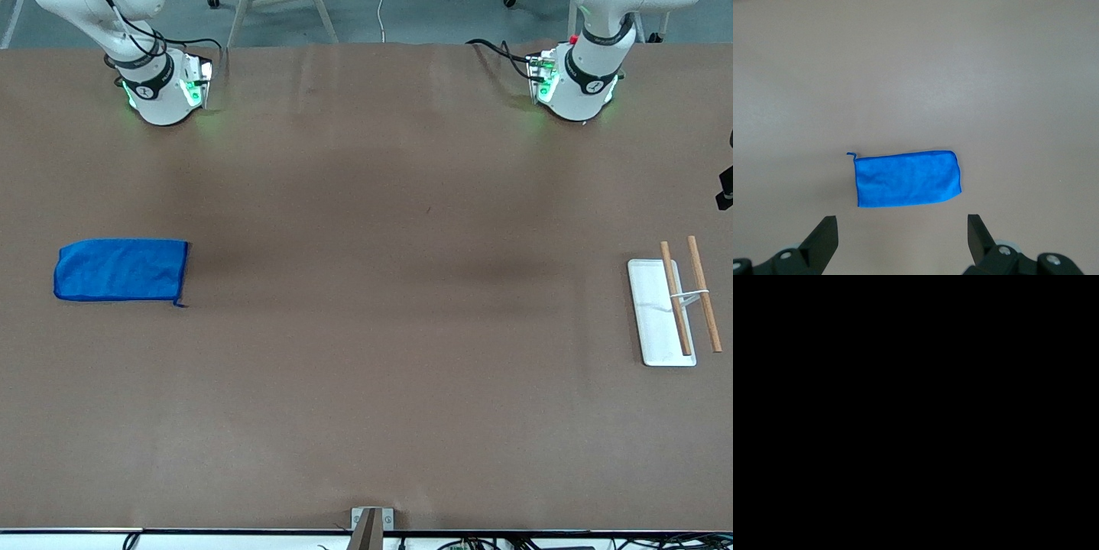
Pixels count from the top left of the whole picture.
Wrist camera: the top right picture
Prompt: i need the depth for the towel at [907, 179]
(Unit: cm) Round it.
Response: 63

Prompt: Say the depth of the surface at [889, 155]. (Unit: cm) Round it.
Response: 63

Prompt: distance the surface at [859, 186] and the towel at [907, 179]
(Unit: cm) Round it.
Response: 14

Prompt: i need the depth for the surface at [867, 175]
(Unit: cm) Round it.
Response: 63

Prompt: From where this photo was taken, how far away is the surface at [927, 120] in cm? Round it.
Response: 62

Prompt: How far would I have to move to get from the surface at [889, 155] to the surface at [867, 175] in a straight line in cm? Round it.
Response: 9

